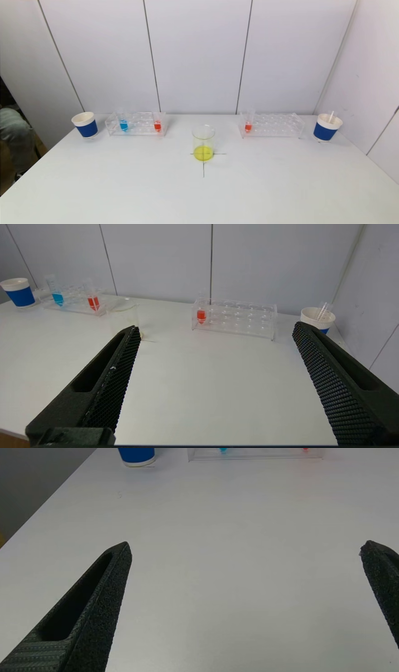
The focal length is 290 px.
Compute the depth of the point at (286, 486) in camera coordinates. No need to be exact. 0.44m
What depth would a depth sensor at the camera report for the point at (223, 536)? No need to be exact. 0.36m
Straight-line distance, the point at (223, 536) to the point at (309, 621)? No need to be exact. 0.15m
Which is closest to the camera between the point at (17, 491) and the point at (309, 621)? the point at (309, 621)
